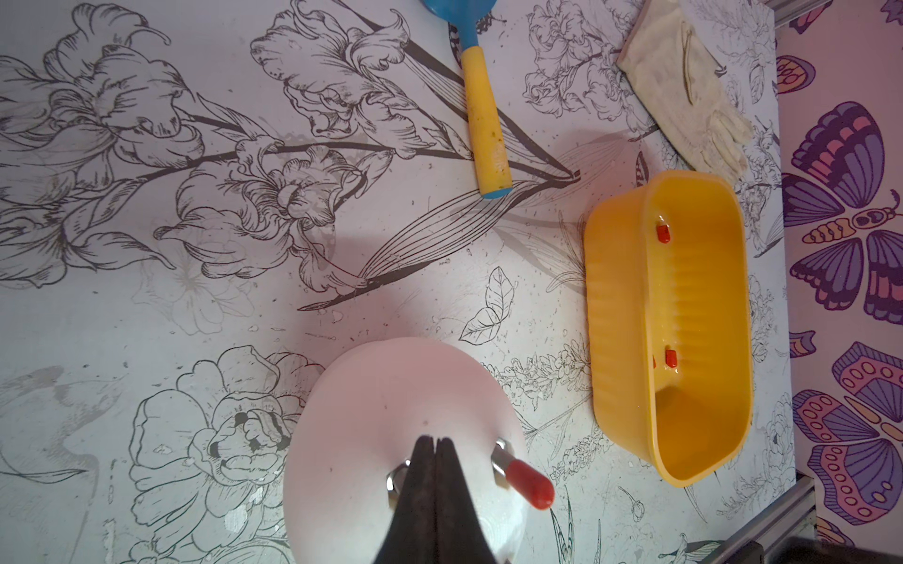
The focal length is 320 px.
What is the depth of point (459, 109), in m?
0.250
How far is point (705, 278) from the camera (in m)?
0.334
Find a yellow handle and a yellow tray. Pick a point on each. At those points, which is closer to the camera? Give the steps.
Yellow handle: at (487, 142), depth: about 23.5 cm
Yellow tray: at (666, 292), depth: about 35.9 cm
Depths: 23.5 < 35.9
Closer: yellow handle
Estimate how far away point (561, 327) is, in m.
0.292
